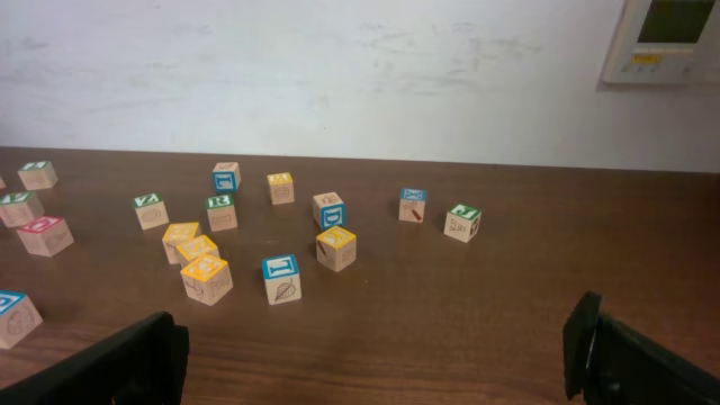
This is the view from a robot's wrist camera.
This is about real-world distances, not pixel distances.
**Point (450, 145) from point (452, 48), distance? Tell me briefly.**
Roughly 15.2 centimeters in a straight line.

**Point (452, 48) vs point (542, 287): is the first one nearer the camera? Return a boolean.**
false

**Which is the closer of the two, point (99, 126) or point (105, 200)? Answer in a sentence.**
It looks like point (105, 200) is nearer.

